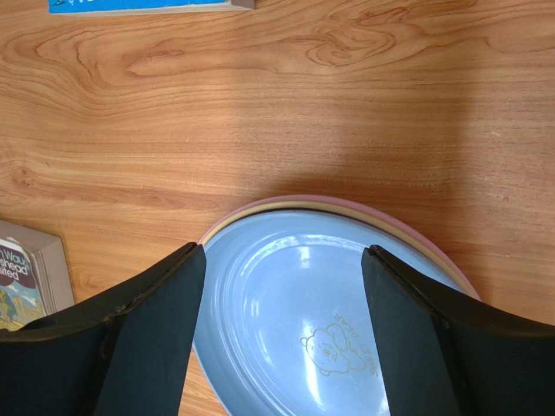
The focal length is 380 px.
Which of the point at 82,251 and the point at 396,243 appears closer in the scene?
the point at 396,243

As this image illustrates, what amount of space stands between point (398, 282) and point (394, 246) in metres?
0.072

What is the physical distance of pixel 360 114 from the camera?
0.203 m

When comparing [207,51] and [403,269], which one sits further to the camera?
[207,51]

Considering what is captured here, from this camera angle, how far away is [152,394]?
9.4cm

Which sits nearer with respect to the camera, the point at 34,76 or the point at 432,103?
the point at 432,103

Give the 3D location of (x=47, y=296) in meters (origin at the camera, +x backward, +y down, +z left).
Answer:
(-0.342, 0.081, 0.208)

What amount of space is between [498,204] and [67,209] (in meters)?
0.324

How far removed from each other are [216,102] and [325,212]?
0.334 feet

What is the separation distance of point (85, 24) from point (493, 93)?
0.252 m

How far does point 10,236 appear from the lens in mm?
342

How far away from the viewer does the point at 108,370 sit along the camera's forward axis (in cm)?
7.2

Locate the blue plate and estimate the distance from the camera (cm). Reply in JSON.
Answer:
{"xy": [299, 295], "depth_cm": 23.6}

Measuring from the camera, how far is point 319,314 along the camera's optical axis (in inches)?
9.17

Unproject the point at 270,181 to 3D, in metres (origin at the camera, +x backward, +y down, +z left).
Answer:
(-0.239, -0.017, 0.004)

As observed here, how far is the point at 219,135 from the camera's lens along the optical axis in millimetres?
241

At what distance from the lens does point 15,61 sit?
286 mm

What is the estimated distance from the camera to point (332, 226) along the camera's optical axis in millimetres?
188
